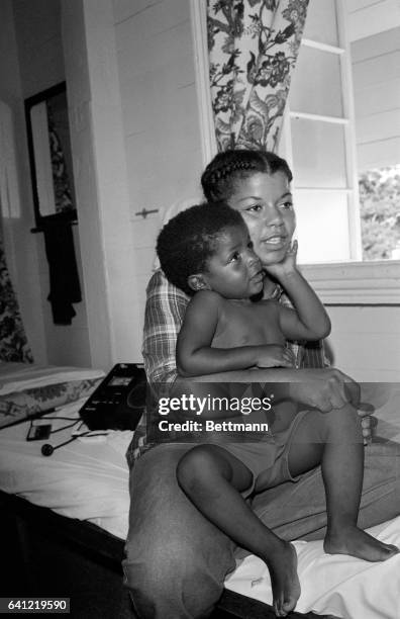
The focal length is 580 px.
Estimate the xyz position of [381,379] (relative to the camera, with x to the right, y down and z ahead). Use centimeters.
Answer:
(61, 24, 196)

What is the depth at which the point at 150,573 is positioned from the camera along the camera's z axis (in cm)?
94

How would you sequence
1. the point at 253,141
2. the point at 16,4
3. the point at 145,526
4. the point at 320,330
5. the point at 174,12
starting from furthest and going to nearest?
the point at 16,4, the point at 174,12, the point at 253,141, the point at 320,330, the point at 145,526

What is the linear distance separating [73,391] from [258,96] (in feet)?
4.44

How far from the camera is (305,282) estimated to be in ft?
3.87

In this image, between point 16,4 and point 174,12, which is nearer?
point 174,12

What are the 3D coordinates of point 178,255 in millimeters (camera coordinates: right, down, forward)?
(-45, -111, 1196)

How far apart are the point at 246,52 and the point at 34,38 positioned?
2004 mm

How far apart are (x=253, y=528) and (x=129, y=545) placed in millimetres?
221

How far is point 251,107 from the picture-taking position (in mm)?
1969

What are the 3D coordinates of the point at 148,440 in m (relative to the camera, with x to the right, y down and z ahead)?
(-0.10, 0.25, 1.12)

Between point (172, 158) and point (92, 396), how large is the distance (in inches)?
45.9

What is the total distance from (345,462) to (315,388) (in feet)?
0.40

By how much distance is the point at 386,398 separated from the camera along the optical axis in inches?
42.8

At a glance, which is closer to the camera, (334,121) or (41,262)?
(334,121)

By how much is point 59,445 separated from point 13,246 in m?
2.29

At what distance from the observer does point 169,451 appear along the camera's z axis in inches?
40.9

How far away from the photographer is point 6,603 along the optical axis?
4.47 ft

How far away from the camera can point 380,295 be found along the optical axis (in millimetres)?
1901

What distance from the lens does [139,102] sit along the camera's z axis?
2695 mm

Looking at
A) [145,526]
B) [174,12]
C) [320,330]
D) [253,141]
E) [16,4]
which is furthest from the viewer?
[16,4]

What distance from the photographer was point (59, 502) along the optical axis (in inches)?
57.2
